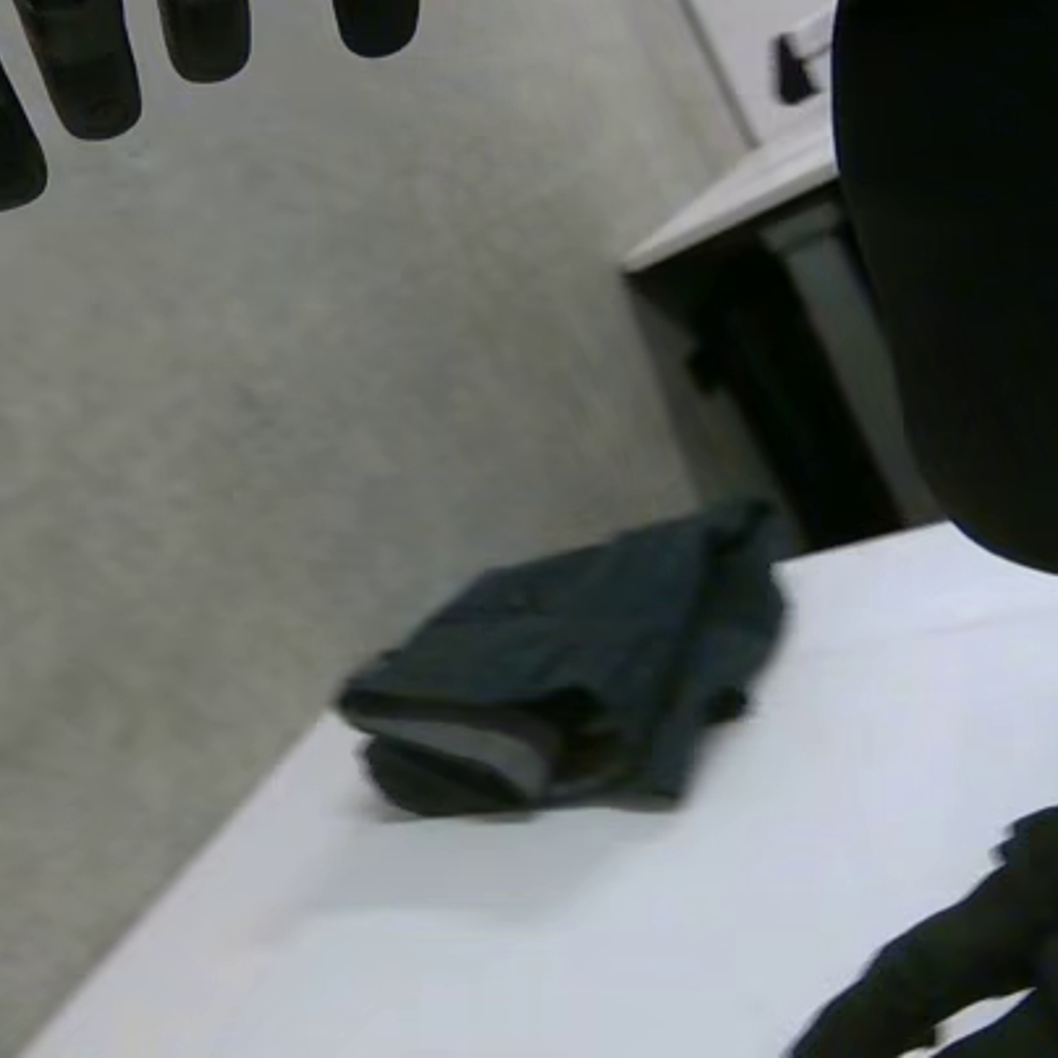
estimated depth of the dark garment at x=572, y=679 (centimeters): 52.5
the dark garment at x=572, y=679 width (real) (centimeters): 25.3
